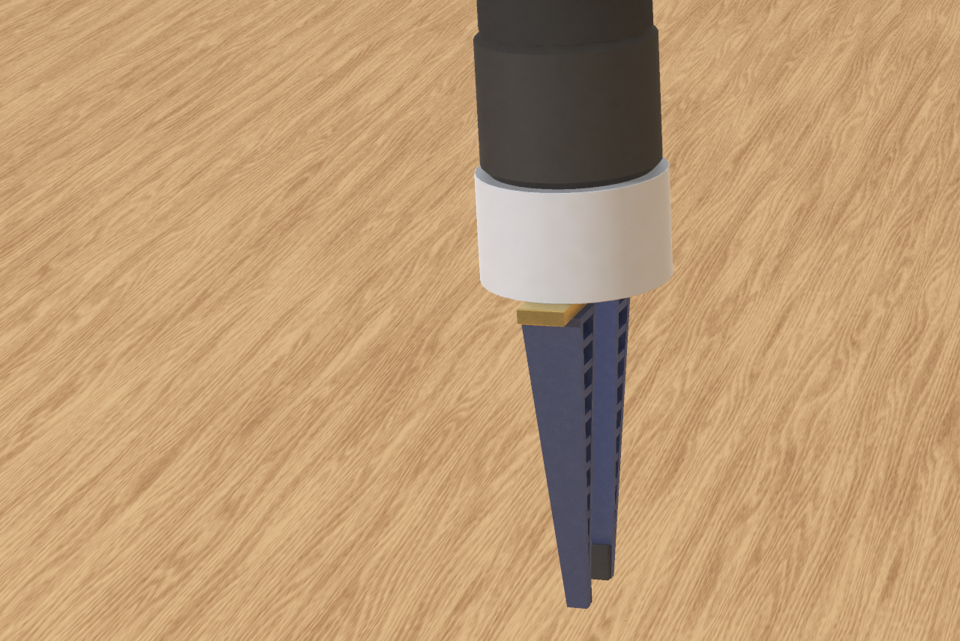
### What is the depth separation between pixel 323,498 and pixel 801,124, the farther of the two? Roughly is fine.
Approximately 3 ft

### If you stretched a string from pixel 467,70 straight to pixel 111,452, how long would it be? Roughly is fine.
Approximately 3 ft

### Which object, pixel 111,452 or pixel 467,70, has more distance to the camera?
Pixel 467,70

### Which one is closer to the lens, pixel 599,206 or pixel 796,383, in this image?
Pixel 599,206

